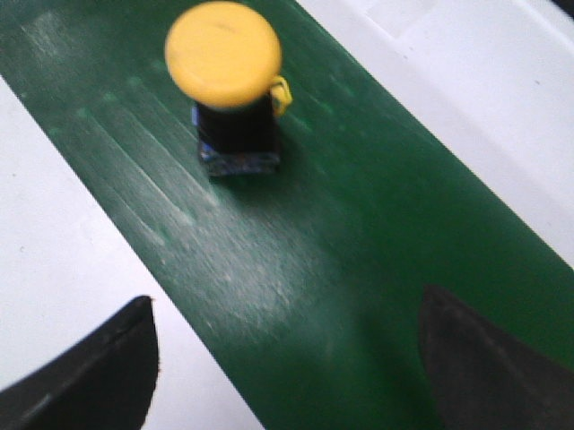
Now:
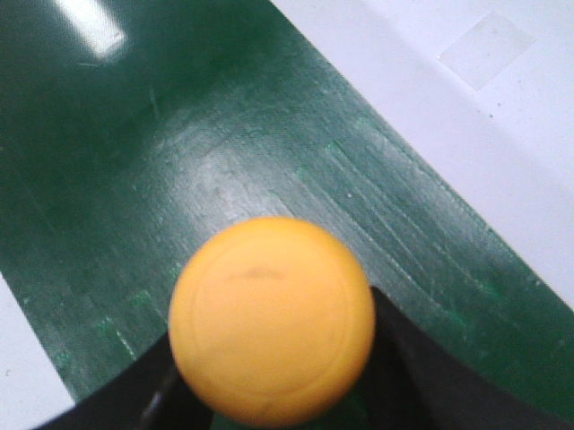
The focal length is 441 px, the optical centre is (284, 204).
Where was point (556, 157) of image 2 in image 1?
[451, 87]
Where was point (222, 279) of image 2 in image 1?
[239, 49]
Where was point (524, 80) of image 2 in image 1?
[429, 31]
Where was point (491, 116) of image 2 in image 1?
[405, 57]
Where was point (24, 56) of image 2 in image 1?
out of view
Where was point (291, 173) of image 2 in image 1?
hidden
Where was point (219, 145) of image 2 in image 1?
hidden
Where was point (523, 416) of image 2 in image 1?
on the gripper
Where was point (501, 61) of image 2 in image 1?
[412, 17]
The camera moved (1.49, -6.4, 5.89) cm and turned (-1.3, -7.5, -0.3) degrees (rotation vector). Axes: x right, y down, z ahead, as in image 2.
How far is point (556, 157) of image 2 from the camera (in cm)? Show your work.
Match in image 1: (451, 87)
Lens distortion: small
Corrected for the turn = (451, 87) rotated by (1.3, 7.5, 0.3) degrees = (523, 70)
Shift in y = 70 - 157 = -87 px
Pixels from centre = 70 - 204 = -134 px
Depth = (focal length * move down - pixels from centre * move ahead) / shift = (441 * (-6.4) - (-134) * 5.89) / (-87) = (-2822.4 - (-789.26)) / (-87) = -2033.14 / (-87) = 23.4 cm
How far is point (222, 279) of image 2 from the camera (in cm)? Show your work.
Match in image 1: (239, 49)
Lens distortion: small
Corrected for the turn = (239, 49) rotated by (1.3, 7.5, 0.3) degrees = (298, 38)
Shift in y = 38 - 279 = -241 px
Pixels from centre = 38 - 204 = -166 px
Depth = (focal length * move down - pixels from centre * move ahead) / shift = (441 * (-6.4) - (-166) * 5.89) / (-241) = (-2822.4 - (-977.74)) / (-241) = -1844.66 / (-241) = 7.7 cm
